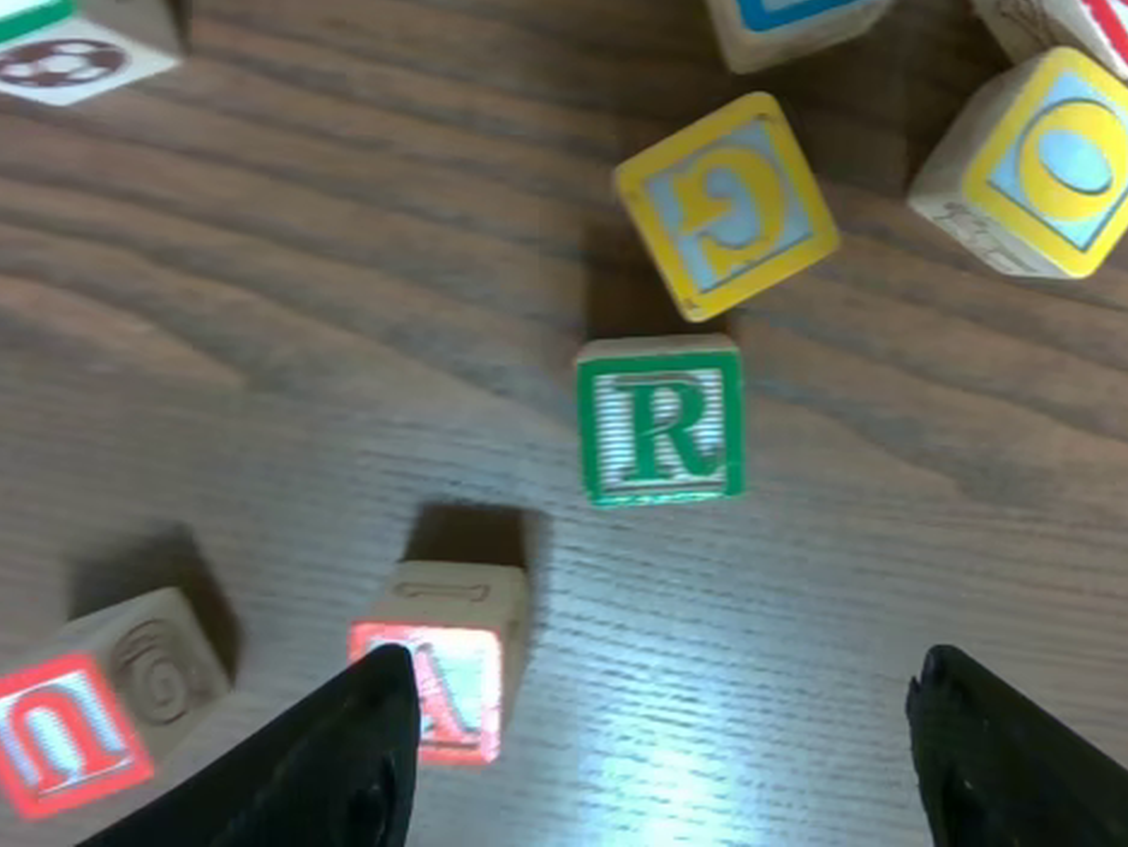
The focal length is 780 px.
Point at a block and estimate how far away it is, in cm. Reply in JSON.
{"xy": [450, 667], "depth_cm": 15.1}
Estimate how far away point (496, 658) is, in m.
0.151
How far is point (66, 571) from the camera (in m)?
0.179
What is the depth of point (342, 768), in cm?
7.7
